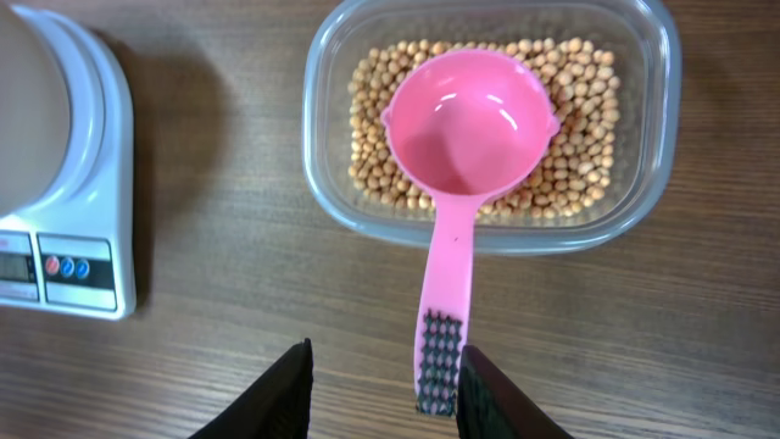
Would a person facing the camera need to reach to their left to get the white scale seen at x=66, y=237? no
For someone facing the lens head-on, which arm, right or left, could reach the white scale seen at x=66, y=237 without crossing their body? right
